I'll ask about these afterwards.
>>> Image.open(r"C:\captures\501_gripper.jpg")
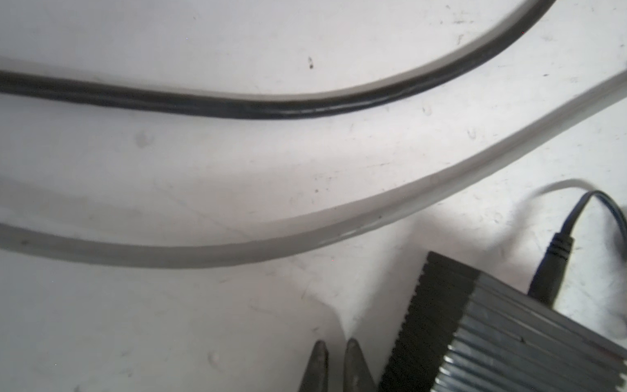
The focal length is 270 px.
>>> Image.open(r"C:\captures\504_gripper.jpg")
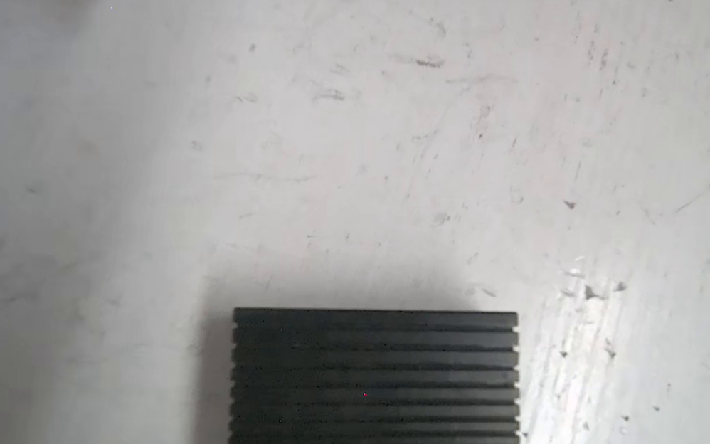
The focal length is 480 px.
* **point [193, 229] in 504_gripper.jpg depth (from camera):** 0.14 metres
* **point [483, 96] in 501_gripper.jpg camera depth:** 0.11 metres
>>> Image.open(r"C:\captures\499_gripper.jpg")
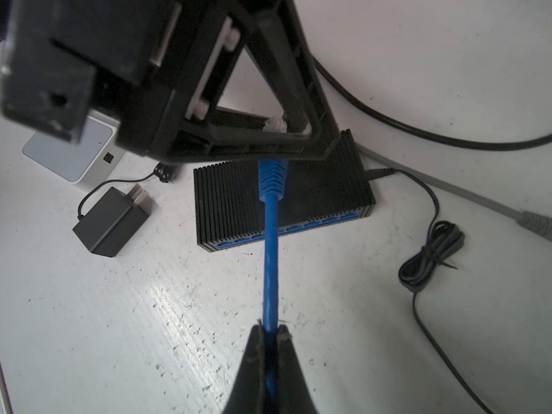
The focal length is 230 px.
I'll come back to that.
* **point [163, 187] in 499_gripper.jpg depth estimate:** 0.23 metres
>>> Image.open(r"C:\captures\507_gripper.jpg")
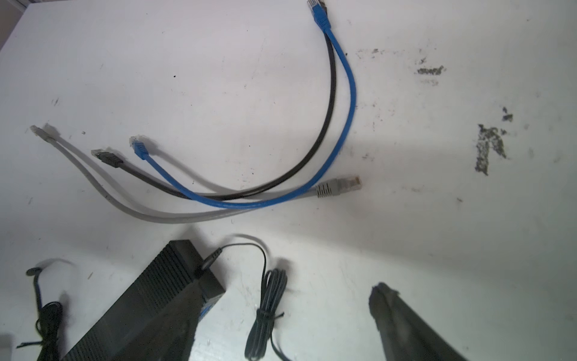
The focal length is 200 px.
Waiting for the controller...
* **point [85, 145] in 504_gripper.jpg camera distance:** 0.14 metres
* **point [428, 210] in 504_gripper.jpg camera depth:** 0.14 metres
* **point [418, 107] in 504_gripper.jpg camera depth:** 0.15 metres
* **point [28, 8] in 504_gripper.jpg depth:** 0.15 metres
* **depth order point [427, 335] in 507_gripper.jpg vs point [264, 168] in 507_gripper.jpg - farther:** Point [264, 168] in 507_gripper.jpg
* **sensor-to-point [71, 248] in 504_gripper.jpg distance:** 0.13 metres
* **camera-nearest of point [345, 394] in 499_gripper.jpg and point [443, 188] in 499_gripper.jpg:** Point [345, 394] in 499_gripper.jpg
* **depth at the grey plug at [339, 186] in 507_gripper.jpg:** 0.20 metres
